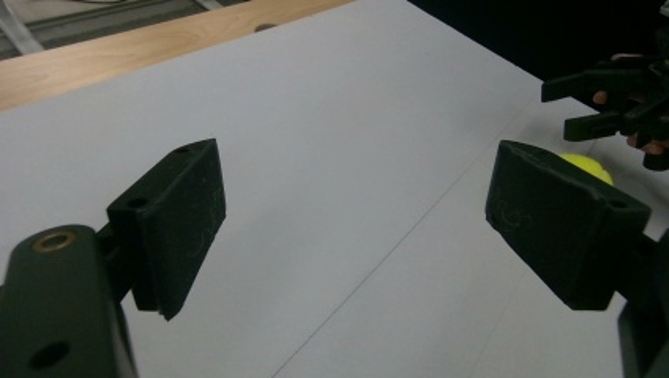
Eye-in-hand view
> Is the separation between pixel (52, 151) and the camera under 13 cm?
No.
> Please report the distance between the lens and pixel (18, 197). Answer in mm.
The depth is 233 mm.
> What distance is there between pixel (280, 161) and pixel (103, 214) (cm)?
Just about 13.7 cm.
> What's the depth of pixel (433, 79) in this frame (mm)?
Looks like 444 mm.
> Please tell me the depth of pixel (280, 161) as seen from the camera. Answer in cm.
About 30.1 cm.
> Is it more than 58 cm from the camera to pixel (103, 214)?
No.
